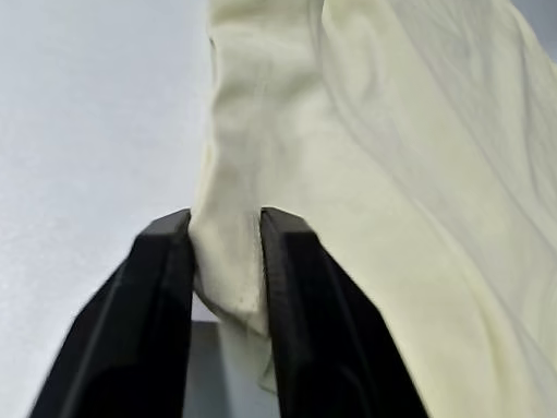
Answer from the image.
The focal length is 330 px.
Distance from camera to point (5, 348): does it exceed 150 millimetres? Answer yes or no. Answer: No
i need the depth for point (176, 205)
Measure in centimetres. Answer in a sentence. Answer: Point (176, 205) is at a depth of 9.9 centimetres.
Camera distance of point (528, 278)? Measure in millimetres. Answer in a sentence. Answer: Point (528, 278) is at a depth of 177 millimetres.
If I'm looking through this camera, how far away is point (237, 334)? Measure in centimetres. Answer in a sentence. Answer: The range from the camera to point (237, 334) is 8.8 centimetres.
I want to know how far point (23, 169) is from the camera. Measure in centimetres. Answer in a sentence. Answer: From the lens, point (23, 169) is about 8.9 centimetres away.
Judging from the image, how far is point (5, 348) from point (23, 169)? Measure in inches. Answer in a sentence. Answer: Point (23, 169) lies at a distance from point (5, 348) of about 1.9 inches.
